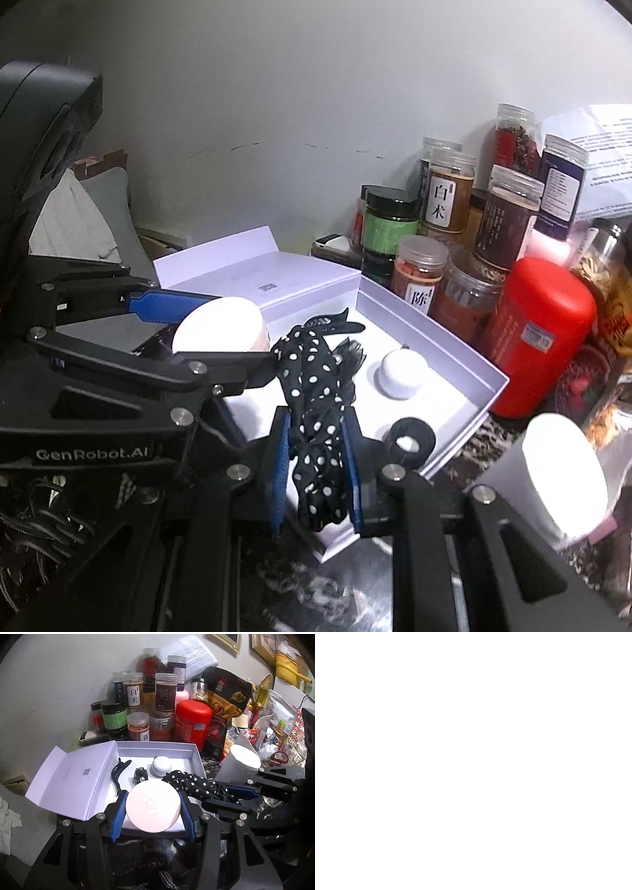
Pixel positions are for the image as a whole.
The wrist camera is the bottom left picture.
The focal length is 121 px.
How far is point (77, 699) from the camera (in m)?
0.335
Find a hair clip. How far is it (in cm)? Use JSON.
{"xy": [118, 774], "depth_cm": 29.3}
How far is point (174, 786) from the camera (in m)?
0.122
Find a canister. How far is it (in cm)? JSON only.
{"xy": [192, 724], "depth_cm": 28.1}
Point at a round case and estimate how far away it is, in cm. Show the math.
Position in the image: (163, 765)
Opposite edges: (151, 766), (172, 766)
Size in pixels = 172 - 151 = 21 px
Physical size ≈ 5.0 cm
Distance from the camera = focal length · physical size / size in pixels = 121 · 5.0 / 21 = 28.8 cm
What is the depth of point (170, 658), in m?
0.260
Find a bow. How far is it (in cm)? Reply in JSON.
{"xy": [140, 774], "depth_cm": 26.4}
